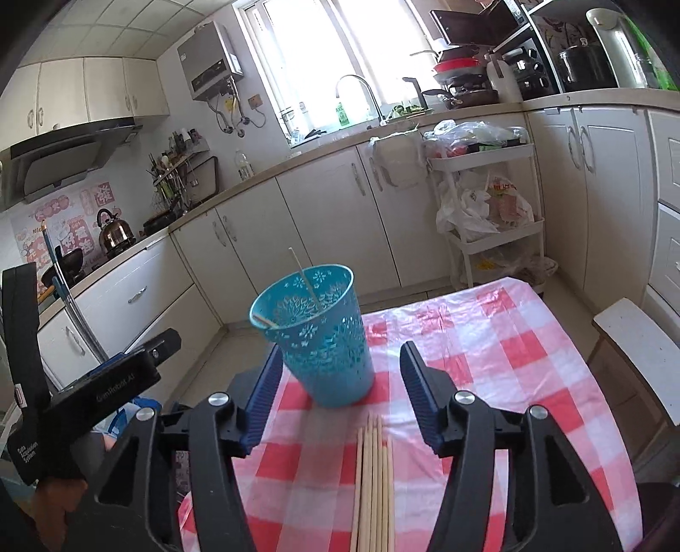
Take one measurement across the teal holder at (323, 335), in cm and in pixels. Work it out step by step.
Actual span ~ 18.9 cm
Opposite edges: (296, 272), (324, 406)
Span in pixels = sqrt((324 - 296)**2 + (406 - 272)**2) = 137 px
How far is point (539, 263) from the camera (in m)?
0.804
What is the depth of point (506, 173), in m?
0.818
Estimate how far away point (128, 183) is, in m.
1.370
